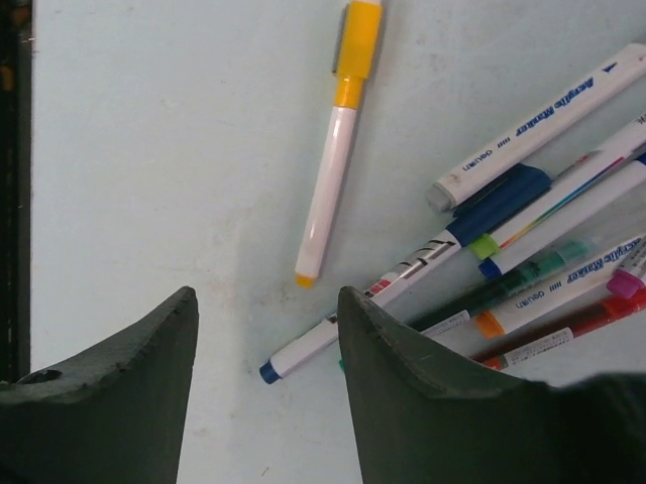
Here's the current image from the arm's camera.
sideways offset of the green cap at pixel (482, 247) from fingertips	right by 8.8 cm
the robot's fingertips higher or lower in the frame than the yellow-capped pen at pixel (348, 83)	lower
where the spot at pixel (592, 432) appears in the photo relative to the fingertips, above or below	below
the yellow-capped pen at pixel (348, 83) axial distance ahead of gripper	6.2 cm
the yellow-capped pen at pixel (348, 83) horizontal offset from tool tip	right by 3.0 cm
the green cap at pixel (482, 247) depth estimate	17.5 cm
